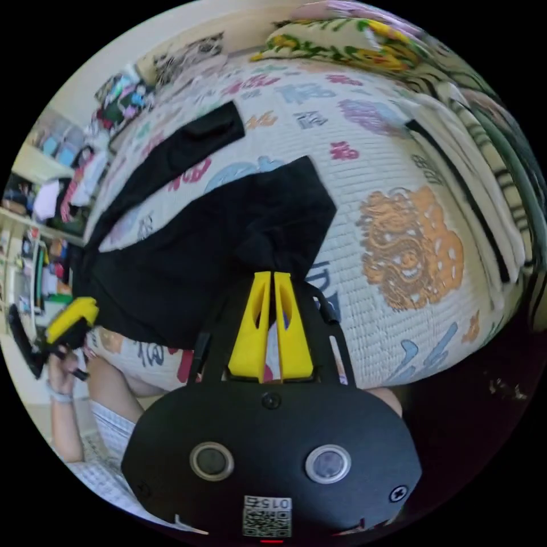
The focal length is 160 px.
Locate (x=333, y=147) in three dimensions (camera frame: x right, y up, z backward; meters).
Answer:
(0.091, 0.203, -0.192)

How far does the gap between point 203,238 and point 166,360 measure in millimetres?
221

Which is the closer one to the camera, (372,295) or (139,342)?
(372,295)

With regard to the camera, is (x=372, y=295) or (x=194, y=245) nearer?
(x=372, y=295)

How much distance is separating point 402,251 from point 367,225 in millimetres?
55

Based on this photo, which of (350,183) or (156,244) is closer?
(350,183)

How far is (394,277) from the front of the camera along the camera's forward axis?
0.158 meters

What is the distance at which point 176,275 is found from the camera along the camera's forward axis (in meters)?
0.220

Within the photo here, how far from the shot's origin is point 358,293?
0.166 meters

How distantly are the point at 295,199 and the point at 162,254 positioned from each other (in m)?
0.228

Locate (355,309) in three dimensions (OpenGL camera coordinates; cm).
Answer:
(9.1, -3.7, -16.5)

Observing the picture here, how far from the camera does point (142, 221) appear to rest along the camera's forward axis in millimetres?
266

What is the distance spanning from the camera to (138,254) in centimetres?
24.5

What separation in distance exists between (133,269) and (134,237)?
8.2cm

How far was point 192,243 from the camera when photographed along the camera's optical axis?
0.221 m

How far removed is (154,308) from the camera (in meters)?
0.223

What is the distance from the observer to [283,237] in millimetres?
186

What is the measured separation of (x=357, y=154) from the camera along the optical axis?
183 millimetres

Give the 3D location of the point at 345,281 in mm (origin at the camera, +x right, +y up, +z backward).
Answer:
(79, -5, -171)

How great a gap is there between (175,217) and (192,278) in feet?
0.387

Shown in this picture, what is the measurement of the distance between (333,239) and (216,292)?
164 millimetres
